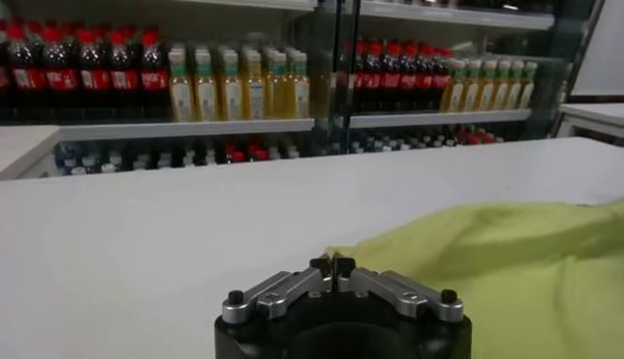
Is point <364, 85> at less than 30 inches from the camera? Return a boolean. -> False
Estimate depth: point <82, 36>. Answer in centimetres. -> Approximately 79.3 centimetres.
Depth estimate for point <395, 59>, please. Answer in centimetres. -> It's about 110.7 centimetres away.
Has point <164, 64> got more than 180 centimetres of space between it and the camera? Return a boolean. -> False
